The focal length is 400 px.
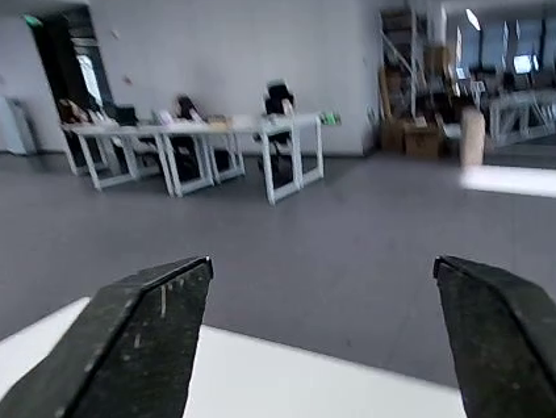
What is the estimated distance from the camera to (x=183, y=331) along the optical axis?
87mm

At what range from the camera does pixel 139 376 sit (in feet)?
0.227

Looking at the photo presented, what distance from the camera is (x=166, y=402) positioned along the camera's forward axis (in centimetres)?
7.7

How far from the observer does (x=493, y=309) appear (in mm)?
67

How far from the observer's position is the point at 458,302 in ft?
0.276

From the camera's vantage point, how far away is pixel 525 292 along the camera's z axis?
6.6 centimetres

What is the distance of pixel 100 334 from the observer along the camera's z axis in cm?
6.5

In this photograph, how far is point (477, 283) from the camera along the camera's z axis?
0.074 meters

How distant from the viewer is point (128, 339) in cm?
6.7
